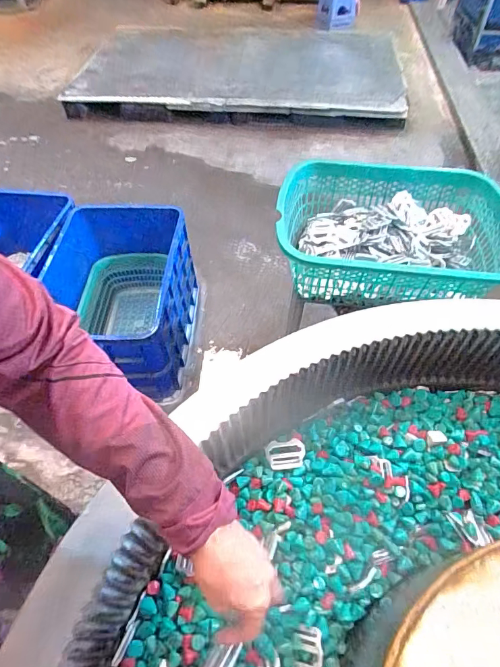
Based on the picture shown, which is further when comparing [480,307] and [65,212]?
[65,212]

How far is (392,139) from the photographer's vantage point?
2.423 meters

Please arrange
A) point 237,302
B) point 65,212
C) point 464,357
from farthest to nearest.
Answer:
point 237,302
point 65,212
point 464,357

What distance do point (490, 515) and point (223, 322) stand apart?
4.210 feet

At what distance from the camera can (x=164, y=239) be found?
1.598 metres

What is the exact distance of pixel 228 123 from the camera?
8.326ft

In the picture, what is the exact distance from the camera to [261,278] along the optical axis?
1.797 m

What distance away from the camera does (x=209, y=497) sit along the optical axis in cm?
33.3

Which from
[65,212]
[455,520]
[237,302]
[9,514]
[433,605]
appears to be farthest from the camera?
[237,302]

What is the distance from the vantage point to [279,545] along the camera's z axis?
0.522 meters

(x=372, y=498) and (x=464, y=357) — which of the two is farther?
(x=464, y=357)

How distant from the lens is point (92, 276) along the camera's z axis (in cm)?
167.0

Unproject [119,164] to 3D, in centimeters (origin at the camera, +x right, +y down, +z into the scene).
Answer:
(-80.1, -103.7, 254.4)

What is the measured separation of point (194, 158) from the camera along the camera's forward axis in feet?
8.099

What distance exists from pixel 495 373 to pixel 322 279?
1.099 feet

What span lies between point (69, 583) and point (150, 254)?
139.6 centimetres

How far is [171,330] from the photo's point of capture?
4.527 ft

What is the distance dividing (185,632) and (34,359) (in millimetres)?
383

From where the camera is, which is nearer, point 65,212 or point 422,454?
point 422,454

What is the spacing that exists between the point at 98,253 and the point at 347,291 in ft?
3.863

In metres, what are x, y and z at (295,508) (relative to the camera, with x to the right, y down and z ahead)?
(0.062, 0.240, 0.544)

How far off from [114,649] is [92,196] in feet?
7.978

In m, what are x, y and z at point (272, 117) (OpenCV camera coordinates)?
(0.139, -1.297, 2.466)
